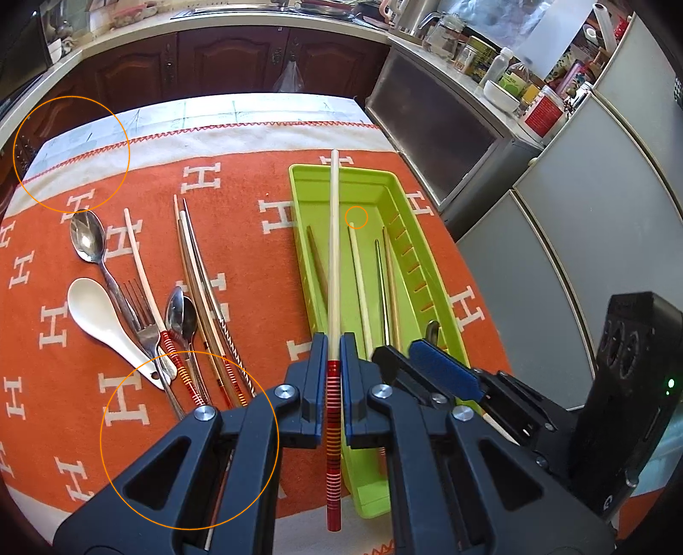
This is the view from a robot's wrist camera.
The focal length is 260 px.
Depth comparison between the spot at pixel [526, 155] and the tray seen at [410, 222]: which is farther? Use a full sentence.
Of the pair the spot at pixel [526, 155] and the tray seen at [410, 222], the one farther out is the spot at pixel [526, 155].
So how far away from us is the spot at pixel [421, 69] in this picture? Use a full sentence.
The estimated depth of the spot at pixel [421, 69] from the camera is 620 mm.
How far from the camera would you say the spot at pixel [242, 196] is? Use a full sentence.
Measured from the camera, the spot at pixel [242, 196] is 263 mm away.
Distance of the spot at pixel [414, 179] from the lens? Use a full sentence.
From the lens, the spot at pixel [414, 179] is about 363 mm away.
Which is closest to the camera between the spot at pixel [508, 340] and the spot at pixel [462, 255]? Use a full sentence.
The spot at pixel [508, 340] and the spot at pixel [462, 255] differ in depth, and the closer of them is the spot at pixel [508, 340].
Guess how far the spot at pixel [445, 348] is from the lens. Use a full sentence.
The depth of the spot at pixel [445, 348] is 206 mm.
